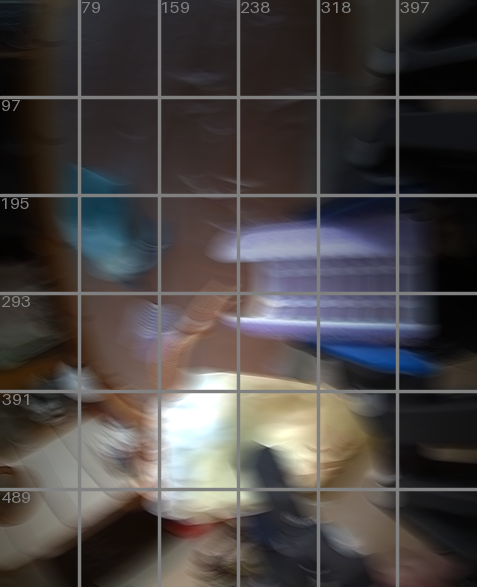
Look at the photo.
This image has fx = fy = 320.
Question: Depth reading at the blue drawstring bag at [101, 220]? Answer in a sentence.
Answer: The depth is 27.9 cm.

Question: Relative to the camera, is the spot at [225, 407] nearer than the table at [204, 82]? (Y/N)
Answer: Y

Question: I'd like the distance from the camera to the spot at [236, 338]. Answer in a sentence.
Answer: Its depth is about 25.5 cm.

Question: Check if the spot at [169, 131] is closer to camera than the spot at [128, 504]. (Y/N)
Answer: Y

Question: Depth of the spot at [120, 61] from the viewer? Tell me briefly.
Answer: Roughly 22.0 cm.

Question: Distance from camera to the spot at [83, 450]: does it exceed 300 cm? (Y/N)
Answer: N

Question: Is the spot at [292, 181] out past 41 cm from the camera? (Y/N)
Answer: N

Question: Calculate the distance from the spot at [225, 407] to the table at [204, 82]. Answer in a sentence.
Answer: I'd say 19.9 cm.

